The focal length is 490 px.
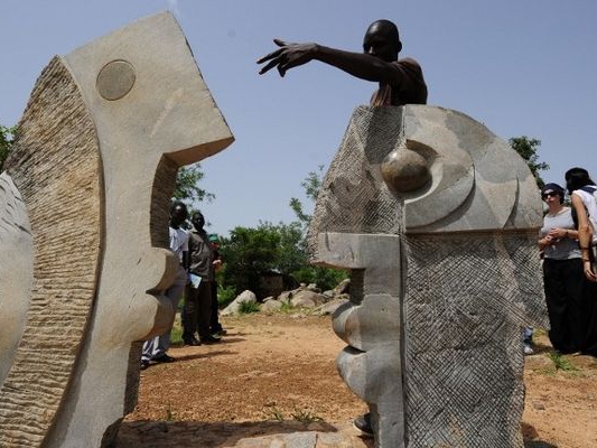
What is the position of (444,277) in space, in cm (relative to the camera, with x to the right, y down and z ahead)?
(77, 28, 259)

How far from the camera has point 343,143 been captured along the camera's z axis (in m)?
2.77

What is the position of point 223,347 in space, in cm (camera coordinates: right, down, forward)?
(-109, 179, 707)

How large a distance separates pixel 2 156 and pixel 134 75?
519cm

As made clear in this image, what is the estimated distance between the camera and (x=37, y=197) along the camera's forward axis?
8.66 feet

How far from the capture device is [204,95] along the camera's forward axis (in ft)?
8.27

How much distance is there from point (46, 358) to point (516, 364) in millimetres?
2402

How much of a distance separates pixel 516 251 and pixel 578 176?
279 cm

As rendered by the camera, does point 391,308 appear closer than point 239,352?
Yes

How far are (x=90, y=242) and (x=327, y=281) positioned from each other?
574 inches

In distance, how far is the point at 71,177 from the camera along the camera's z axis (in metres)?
2.58

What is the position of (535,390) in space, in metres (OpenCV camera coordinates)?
(2.18, 1.53, 4.51)

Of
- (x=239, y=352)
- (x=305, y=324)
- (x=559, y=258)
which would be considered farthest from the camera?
(x=305, y=324)

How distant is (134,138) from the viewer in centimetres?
255

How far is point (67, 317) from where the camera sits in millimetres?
2428

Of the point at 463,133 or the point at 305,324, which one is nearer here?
the point at 463,133

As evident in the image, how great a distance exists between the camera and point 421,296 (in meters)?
2.56

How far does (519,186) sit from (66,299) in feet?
7.95

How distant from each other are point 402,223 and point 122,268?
1.46 m

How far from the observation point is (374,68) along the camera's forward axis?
2.67 meters

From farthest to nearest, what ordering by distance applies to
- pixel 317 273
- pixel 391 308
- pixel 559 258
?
pixel 317 273, pixel 559 258, pixel 391 308

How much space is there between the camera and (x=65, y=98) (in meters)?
2.67
